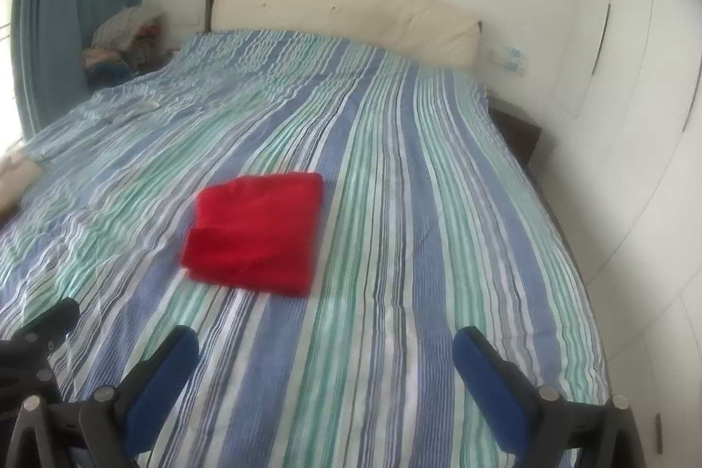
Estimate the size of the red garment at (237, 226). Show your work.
Physical span ≈ 18.9 cm
Edges: (194, 222), (315, 235)
Apparent span = sqrt((315 - 194)^2 + (235 - 222)^2) = 122 px
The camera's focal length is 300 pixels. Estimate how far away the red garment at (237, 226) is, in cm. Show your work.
Depth = focal length * physical span / apparent span = 300 * 18.9 / 122 = 46.5 cm
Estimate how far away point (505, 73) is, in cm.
141.6
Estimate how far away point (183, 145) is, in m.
0.663
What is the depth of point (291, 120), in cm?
82.6
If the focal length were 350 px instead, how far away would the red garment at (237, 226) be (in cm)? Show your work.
Depth = focal length * physical span / apparent span = 350 * 18.9 / 122 = 54.2 cm
